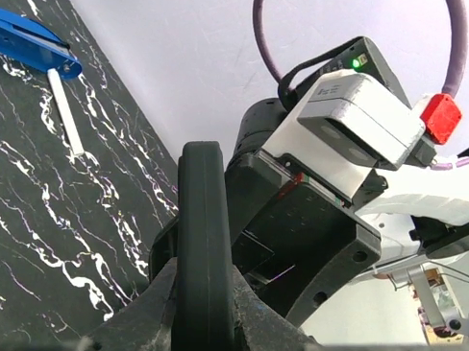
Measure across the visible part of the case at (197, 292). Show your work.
True span ~ 1.1 cm
Endpoints: (176, 292), (231, 292)
Apparent span = 231 - 176 = 55 px
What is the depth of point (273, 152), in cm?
22.3
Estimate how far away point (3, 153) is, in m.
0.434
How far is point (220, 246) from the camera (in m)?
0.093
